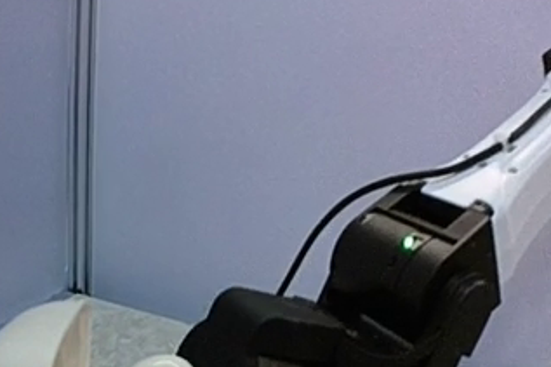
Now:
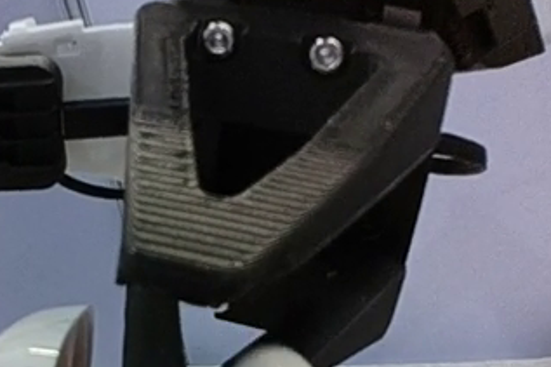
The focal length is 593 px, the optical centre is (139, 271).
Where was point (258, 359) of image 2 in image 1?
moved
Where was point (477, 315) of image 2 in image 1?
hidden
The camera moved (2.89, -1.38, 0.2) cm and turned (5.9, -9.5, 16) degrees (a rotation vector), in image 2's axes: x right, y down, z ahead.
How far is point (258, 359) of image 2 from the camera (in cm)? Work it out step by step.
Match in image 1: it moved, so can't triangulate
Depth ~ 7.3 cm
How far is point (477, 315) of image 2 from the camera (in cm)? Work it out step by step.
Match in image 1: hidden, so can't triangulate
Depth ~ 72.3 cm
